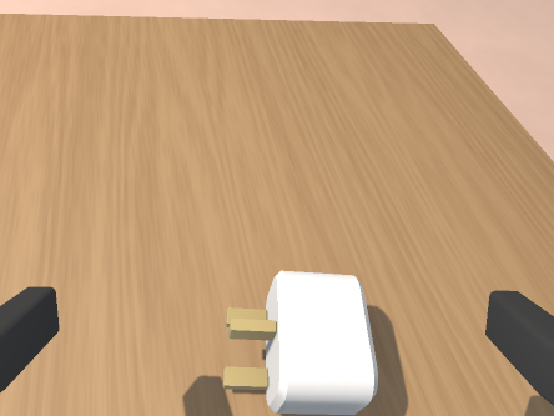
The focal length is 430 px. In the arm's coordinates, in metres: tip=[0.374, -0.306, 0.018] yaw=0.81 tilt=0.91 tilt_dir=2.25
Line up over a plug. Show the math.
Plug: pixel (308, 345)
Going straight down, the gripper lands at: (243, 382)
Error right in the image ≈ 0.018 m
Error up in the image ≈ 0.006 m
Image right, in the arm's axes = (cos(yaw), sin(yaw)) = (cos(0.81), sin(0.81)) = (0.689, 0.724)
Image up, in the arm's axes = (-sin(yaw), cos(yaw)) = (-0.724, 0.689)
Move = error right × image right + error up × image up = 0.018 × (0.689, 0.724) + 0.006 × (-0.724, 0.689) = (0.008, 0.017) m
Target = tip + move = (0.374, -0.306) + (0.008, 0.017) = (0.382, -0.289) m
Length of the move = √(0.008² + 0.017²) = 0.019 m
Lined up already (within 0.02 m)? 0.019 < 0.02, so yes
